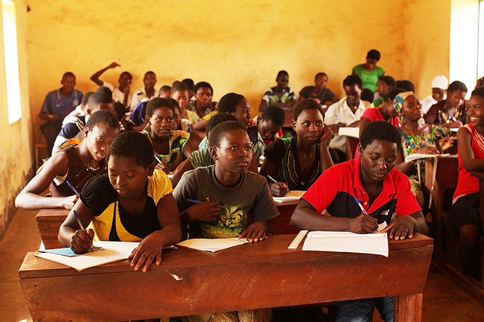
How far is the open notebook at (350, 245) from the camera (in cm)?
203.3
